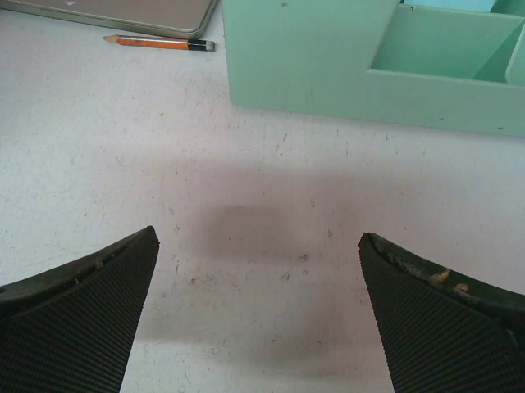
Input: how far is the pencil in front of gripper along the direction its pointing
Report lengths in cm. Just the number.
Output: 16.6
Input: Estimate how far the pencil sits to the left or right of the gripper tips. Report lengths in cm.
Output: left: 7.7
